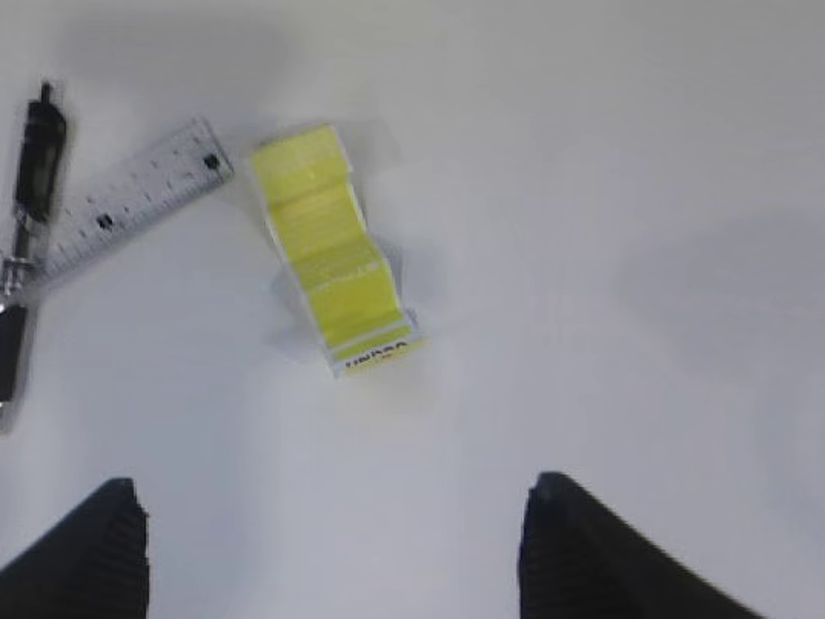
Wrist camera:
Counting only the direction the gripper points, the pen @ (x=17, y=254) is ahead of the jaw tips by 19.2 centimetres.
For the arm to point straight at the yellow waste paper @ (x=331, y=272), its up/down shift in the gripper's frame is 2.7 centimetres down.
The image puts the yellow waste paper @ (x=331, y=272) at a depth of 30.3 centimetres.
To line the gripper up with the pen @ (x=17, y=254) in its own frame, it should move 12.0 centimetres to the left and 2.0 centimetres down.
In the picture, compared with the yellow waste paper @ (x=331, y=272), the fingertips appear lower.
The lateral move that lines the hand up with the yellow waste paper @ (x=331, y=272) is 0.4 centimetres to the right.
